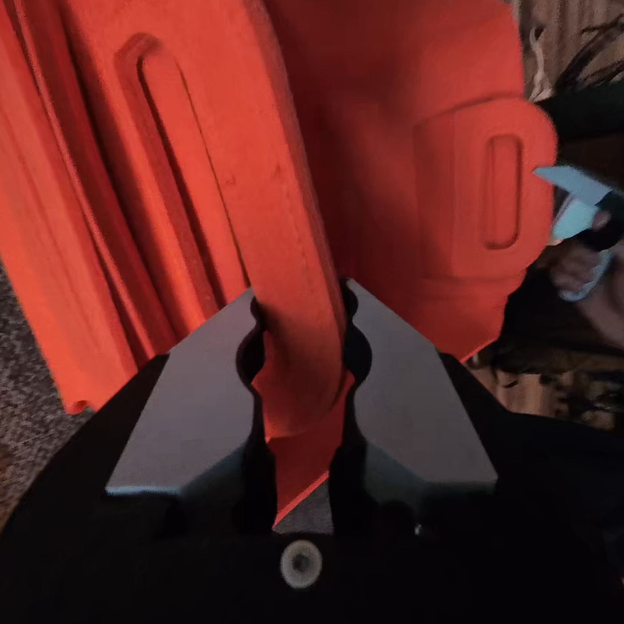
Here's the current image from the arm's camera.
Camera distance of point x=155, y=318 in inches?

5.5 in

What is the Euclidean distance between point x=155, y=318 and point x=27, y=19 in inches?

3.8 in

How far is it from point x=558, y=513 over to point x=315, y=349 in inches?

2.8 in

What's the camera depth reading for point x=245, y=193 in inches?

4.0 in

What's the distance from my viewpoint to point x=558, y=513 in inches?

2.3 in

